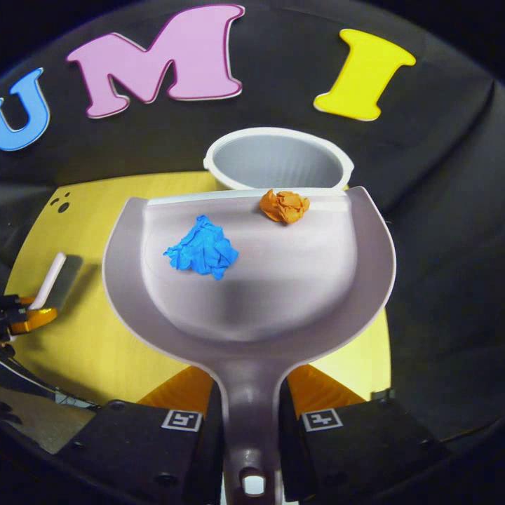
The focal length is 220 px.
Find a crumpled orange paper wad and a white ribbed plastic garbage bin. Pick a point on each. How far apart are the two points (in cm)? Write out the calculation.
Crumpled orange paper wad: at (285, 205), depth ~ 16.8 cm
White ribbed plastic garbage bin: at (278, 165), depth ~ 42.0 cm
Offset in the image plane ~ 17.2 cm
Depth offset = 42.0 - 16.8 = 25.2 cm
Straight-line distance = sqrt(offset in the image plane**2 + depth offset**2) = sqrt(17.2**2 + 25.2**2) = 30.5 cm
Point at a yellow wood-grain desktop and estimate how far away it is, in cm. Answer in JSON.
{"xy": [80, 337], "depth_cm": 37.7}
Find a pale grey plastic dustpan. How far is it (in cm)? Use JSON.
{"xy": [248, 280], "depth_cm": 16.7}
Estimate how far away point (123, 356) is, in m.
0.369
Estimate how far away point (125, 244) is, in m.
0.158
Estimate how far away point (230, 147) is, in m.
0.350
